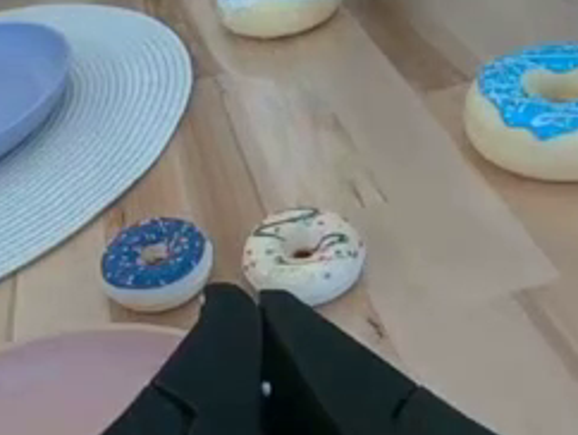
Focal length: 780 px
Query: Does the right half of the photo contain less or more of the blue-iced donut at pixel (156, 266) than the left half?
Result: less
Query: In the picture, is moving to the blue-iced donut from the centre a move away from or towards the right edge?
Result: away from
